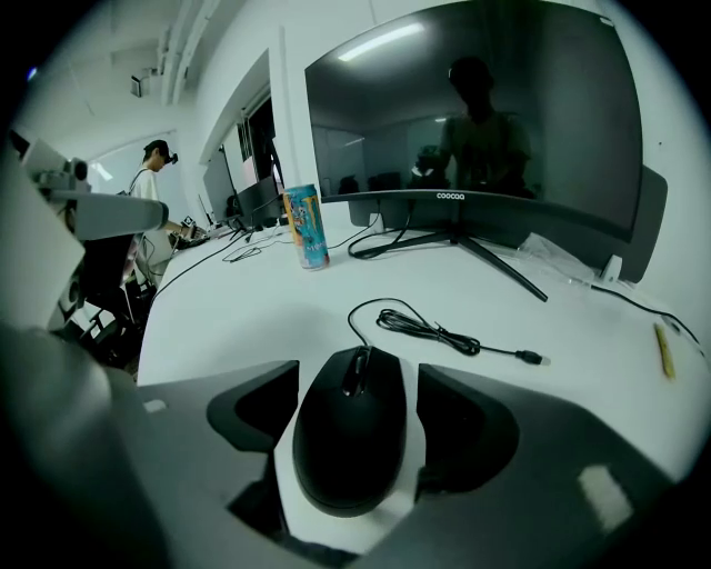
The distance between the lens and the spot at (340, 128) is 276 millimetres.
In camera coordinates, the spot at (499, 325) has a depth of 146 millimetres.
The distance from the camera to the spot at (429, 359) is 132 millimetres.
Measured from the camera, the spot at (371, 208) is 435 millimetres away.
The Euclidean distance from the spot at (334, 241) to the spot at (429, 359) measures 375 millimetres.
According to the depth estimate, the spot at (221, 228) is 1210 millimetres from the camera.
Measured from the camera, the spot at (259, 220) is 827 millimetres away.
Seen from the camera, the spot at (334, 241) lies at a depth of 440 millimetres.
